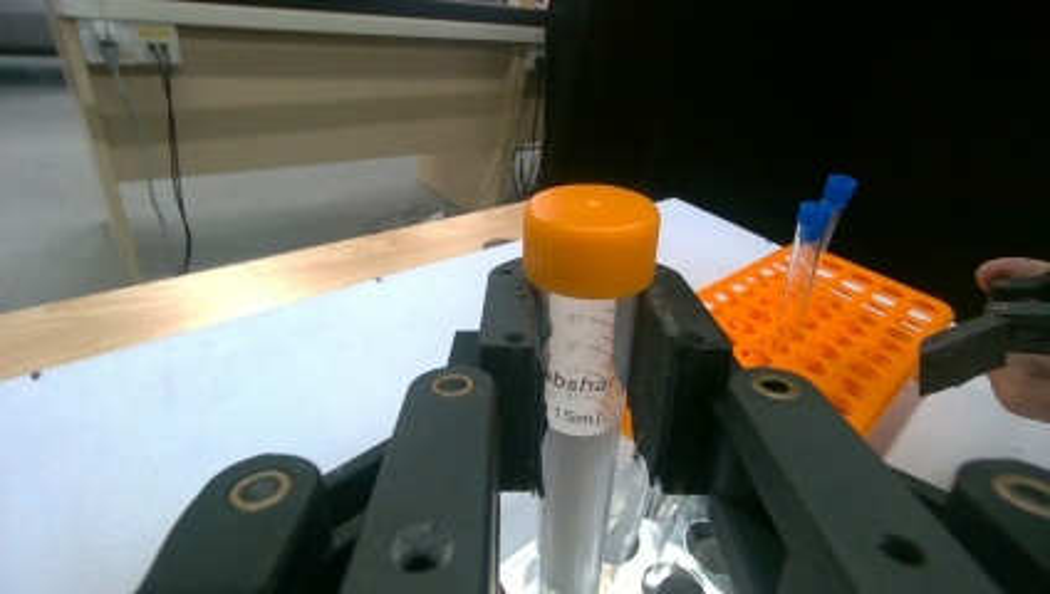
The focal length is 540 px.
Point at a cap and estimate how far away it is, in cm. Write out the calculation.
Location: (593, 223)
Edge pixels: (523, 241), (657, 241)
Size in pixels = 657 - 523 = 134 px
Actual size ≈ 2.2 cm
Depth = focal length × actual size / size in pixels = 540 × 2.2 / 134 = 8.9 cm
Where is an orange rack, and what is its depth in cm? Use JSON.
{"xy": [870, 322], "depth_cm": 35.8}
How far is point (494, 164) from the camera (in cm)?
192.7
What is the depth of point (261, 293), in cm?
40.3
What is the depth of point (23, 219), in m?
1.672
